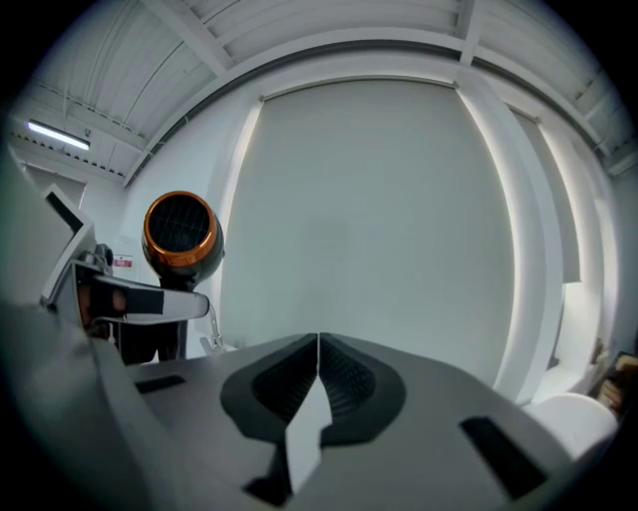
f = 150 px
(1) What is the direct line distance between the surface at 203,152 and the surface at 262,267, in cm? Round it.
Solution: It's about 87 cm.
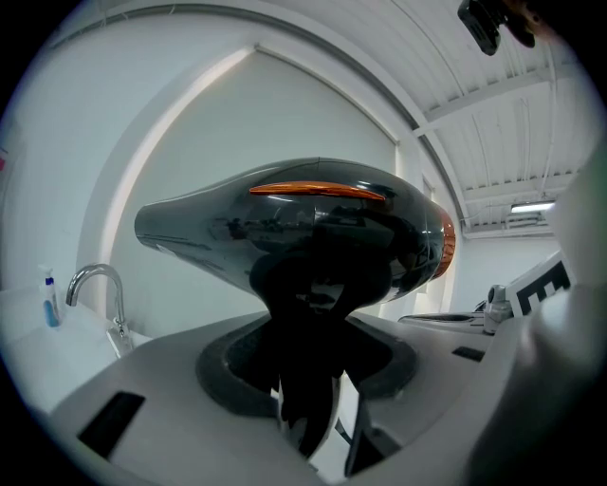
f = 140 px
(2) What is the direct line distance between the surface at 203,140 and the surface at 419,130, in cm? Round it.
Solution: It's about 200 cm.
